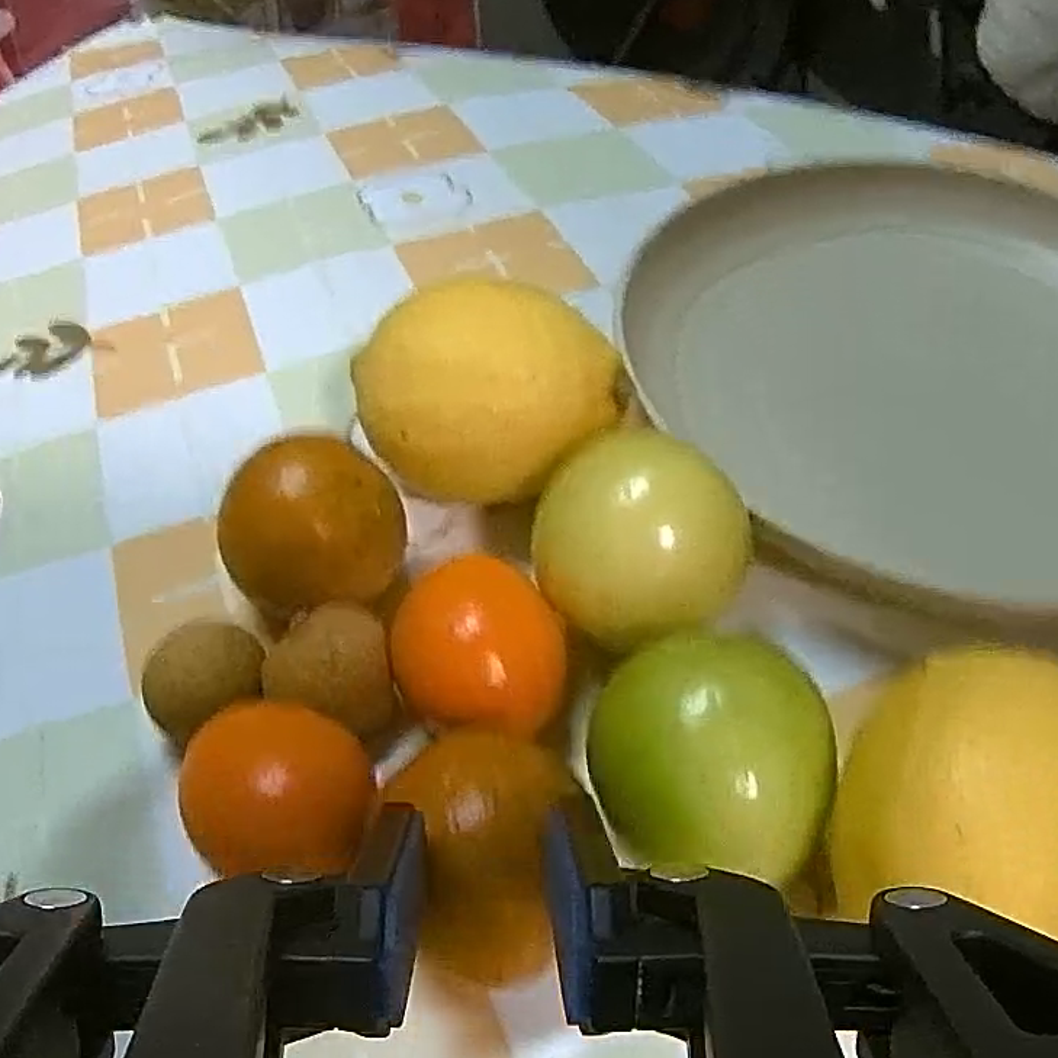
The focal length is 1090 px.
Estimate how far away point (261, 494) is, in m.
0.234
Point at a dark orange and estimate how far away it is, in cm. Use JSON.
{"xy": [482, 836], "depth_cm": 16.3}
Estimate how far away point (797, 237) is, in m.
0.327
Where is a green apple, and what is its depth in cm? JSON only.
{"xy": [711, 756], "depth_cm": 18.0}
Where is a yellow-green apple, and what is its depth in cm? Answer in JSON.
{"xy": [642, 539], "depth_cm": 21.7}
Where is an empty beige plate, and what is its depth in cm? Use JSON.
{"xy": [958, 386], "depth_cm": 28.4}
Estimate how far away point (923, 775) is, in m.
0.161
